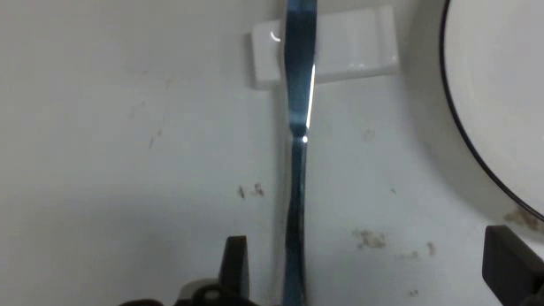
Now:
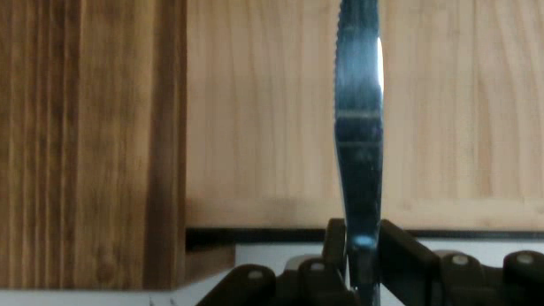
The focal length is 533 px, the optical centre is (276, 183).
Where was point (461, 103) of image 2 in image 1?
out of view
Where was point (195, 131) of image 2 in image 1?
out of view
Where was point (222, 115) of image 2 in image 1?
out of view
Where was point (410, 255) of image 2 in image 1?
moved
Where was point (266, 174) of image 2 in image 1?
out of view
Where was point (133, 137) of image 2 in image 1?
out of view
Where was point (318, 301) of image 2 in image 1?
on the gripper
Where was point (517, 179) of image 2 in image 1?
out of view
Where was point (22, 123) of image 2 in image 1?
out of view
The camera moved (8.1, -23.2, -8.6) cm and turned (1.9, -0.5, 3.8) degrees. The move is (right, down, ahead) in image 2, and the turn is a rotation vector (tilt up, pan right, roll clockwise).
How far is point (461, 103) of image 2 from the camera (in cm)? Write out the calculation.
Same point in image 1: out of view, so can't triangulate
Estimated depth ≈ 35.4 cm
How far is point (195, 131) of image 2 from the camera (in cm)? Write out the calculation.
Same point in image 1: out of view, so can't triangulate
Estimated depth ≈ 36.6 cm
